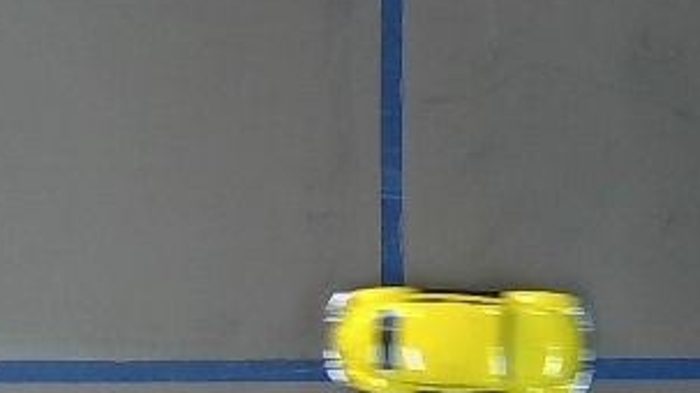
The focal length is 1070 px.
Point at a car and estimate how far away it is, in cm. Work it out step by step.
Pixel: (518, 343)
Opposite edges: (327, 341), (590, 346)
Apparent span = sqrt((590 - 327)^2 + (346 - 341)^2) = 263 px
Real span ≈ 11.5 cm
Depth = focal length * real span / apparent span = 1070 * 11.5 / 263 = 46.8 cm
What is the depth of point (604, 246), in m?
0.480
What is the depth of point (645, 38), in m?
0.480
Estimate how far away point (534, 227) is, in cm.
47.9
